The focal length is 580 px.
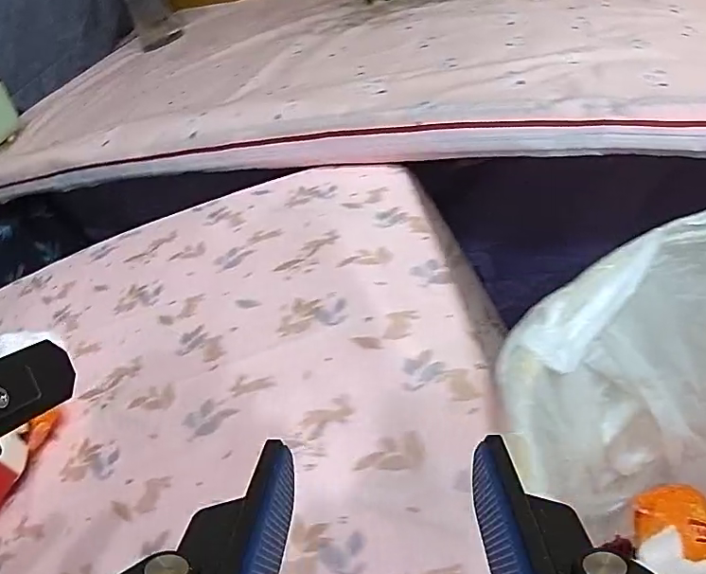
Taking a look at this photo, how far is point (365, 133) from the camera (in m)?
0.48

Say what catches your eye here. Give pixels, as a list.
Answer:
- orange wrapper [686, 518]

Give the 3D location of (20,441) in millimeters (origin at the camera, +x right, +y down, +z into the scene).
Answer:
(-210, 94, 317)

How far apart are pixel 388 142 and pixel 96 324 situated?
0.914 ft

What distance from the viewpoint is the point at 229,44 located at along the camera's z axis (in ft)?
2.92

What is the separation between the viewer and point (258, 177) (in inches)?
22.15

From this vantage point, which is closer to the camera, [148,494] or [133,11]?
[148,494]

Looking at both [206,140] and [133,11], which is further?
[133,11]

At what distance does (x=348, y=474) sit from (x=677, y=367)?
233 mm

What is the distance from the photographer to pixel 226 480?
283 mm

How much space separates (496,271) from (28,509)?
1.924 feet

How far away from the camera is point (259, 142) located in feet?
1.75

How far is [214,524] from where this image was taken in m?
0.09

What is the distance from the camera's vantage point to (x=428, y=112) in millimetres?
460

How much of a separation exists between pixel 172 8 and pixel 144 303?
109.2 centimetres

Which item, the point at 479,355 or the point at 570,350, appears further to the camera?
the point at 479,355

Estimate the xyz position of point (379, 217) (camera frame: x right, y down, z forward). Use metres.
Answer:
(0.020, -0.051, 0.428)

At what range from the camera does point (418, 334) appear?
0.32 metres
